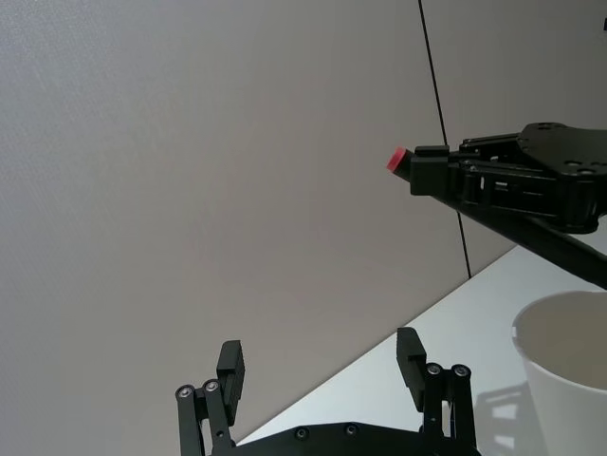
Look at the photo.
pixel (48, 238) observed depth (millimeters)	260
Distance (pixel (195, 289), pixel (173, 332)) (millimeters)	39
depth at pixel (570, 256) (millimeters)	175
